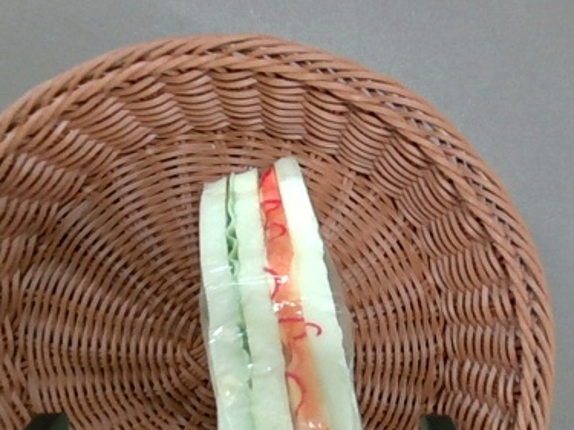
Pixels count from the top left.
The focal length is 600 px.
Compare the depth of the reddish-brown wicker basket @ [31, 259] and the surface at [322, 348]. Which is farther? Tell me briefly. The reddish-brown wicker basket @ [31, 259], by depth.
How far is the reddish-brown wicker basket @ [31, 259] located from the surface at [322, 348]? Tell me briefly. Just about 16.7 cm.
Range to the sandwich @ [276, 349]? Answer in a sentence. Its depth is about 21.3 cm.
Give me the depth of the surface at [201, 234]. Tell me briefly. Maybe 25.2 cm.
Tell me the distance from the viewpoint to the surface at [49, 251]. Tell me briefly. 29.6 cm from the camera.
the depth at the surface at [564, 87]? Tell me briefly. Around 30.7 cm.
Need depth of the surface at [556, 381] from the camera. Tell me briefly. About 31.8 cm.
